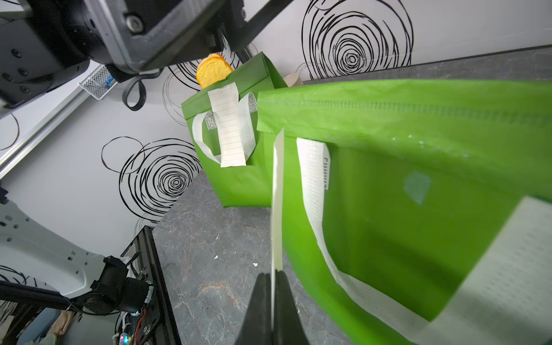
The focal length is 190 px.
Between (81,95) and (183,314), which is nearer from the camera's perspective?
(183,314)

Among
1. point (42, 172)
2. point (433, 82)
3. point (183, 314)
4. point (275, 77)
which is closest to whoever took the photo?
point (433, 82)

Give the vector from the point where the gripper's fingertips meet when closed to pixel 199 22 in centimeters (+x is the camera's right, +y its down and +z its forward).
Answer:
(-3.8, -12.3, 0.6)

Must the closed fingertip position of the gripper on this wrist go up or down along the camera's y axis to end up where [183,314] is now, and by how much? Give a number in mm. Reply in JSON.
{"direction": "down", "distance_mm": 224}

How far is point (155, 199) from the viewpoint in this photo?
732mm

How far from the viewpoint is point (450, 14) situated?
36.2 cm

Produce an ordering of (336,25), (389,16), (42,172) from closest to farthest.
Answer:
(389,16), (336,25), (42,172)

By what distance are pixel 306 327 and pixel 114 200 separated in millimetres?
714

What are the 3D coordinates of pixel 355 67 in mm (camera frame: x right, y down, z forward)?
(246, -280, 556)

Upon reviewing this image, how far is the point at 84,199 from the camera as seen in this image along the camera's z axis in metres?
0.614

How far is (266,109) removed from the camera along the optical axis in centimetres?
14.4

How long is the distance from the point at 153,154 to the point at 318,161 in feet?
2.420

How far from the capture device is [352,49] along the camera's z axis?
0.528 metres

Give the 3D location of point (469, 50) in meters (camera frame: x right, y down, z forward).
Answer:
(0.389, -0.220, 0.377)

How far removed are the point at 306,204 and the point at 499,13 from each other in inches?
19.06

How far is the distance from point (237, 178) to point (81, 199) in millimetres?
582

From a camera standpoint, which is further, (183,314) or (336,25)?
(336,25)

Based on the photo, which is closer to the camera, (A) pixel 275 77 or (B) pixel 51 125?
(A) pixel 275 77

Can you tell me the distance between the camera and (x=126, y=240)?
70.6 cm

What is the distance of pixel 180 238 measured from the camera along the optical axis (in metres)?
0.557

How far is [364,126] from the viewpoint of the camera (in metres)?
0.090

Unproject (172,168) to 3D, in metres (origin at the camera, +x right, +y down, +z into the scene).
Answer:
(-0.378, -0.012, 0.744)

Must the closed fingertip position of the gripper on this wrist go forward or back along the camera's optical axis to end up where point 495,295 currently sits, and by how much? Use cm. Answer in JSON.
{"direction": "back", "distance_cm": 2.1}

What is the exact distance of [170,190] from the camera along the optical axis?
29.79 inches

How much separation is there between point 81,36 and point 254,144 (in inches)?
9.21

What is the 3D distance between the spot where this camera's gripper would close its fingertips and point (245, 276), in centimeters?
30.4

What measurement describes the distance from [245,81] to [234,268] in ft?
1.095
